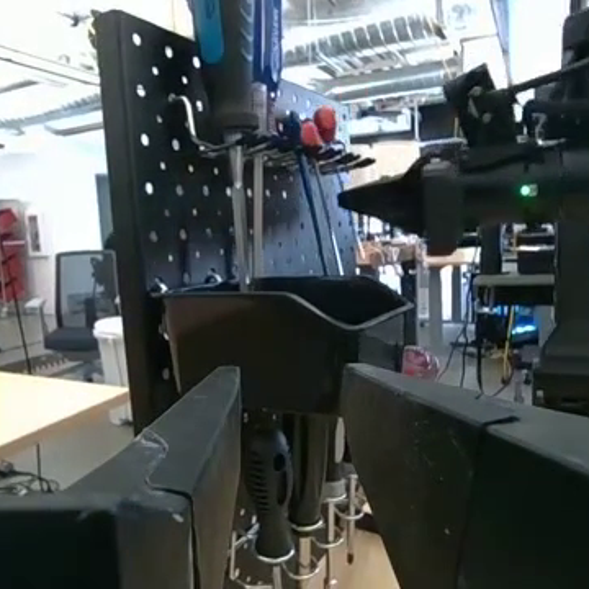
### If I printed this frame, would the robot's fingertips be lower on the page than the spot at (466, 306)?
yes

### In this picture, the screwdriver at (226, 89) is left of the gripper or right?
left

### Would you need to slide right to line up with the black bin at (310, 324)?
yes

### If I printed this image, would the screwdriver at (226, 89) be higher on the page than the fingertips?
yes

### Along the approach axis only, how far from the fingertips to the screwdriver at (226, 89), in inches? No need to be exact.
9 inches

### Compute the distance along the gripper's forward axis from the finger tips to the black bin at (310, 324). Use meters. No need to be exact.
0.11 meters

